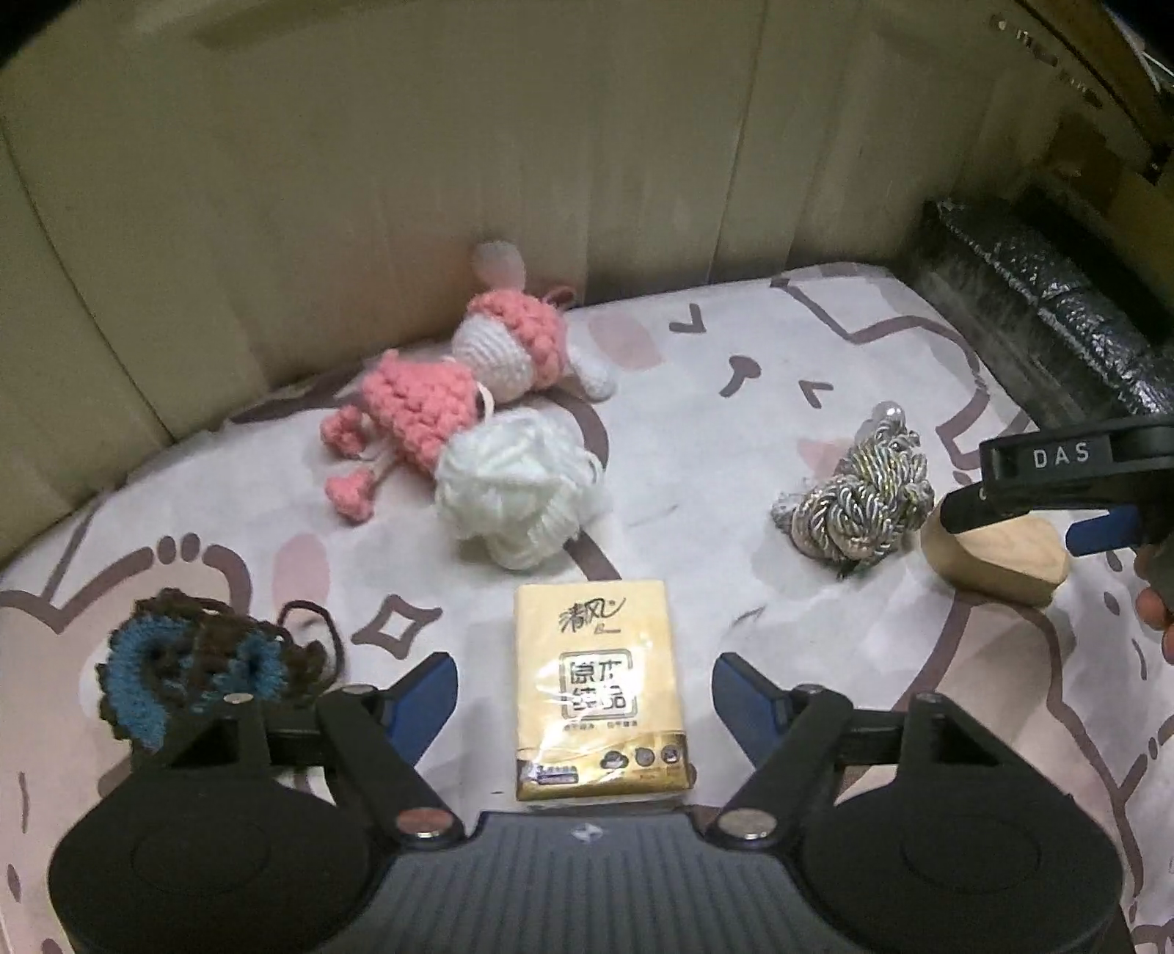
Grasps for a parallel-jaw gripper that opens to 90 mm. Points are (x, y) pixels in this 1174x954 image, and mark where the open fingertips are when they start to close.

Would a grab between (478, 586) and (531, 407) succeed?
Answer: Yes

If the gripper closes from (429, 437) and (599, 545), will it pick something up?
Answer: No

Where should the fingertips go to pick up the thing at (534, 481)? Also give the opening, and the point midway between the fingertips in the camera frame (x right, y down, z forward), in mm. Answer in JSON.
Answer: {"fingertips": [[416, 500], [629, 478]], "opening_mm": 84, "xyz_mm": [-24, -18, 210]}

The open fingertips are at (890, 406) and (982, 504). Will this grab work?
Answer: No

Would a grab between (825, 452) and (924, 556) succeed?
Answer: Yes

